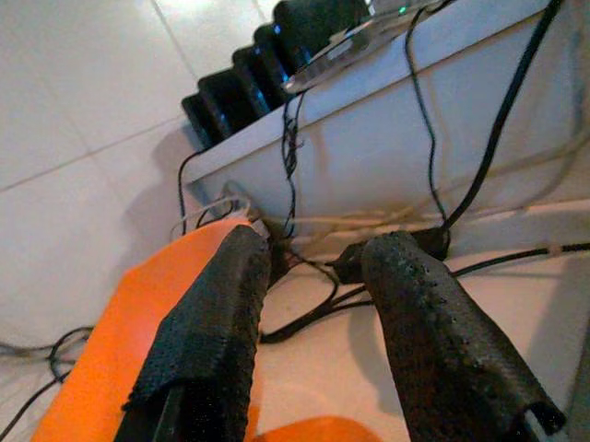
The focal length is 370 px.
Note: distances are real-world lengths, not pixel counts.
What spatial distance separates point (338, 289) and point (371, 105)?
0.232 m

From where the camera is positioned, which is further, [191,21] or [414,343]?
[191,21]

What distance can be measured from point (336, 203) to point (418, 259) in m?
0.426

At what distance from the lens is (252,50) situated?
22.83 inches

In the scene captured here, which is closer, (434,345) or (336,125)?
(434,345)

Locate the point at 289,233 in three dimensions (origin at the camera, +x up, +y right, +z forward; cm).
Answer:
(-2.4, -0.4, 60.0)

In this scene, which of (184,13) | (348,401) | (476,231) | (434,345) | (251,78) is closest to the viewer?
(434,345)

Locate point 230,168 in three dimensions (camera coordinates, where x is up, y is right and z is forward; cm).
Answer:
(9.0, -10.8, 65.6)

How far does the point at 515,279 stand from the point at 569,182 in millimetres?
94

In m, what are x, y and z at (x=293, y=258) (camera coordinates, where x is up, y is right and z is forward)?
(-0.064, 0.002, 0.602)

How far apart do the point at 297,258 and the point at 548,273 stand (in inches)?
13.43

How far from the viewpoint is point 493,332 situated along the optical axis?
0.062m

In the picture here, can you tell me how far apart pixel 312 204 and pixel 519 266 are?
279 mm

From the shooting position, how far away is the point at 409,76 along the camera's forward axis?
34.0 cm

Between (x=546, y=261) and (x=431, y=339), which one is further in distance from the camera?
(x=546, y=261)

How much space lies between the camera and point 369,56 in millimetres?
353

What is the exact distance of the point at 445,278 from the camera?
7.3cm

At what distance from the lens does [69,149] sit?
26.07 inches

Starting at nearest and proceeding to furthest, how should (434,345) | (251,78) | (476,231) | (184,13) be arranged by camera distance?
1. (434,345)
2. (476,231)
3. (251,78)
4. (184,13)

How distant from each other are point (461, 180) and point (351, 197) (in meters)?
0.151

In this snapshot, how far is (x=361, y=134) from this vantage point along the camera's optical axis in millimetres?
413

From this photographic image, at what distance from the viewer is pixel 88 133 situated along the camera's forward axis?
2.241 feet

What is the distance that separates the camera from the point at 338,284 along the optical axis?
1.601ft
